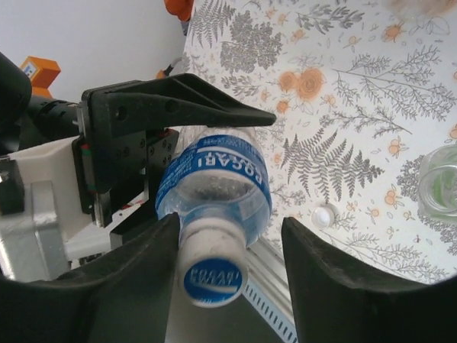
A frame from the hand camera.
1. Quick one: lateral offset from the jaws to the loose white cap near [323, 216]? Reply in plain English.
0.13 m right, roughly.
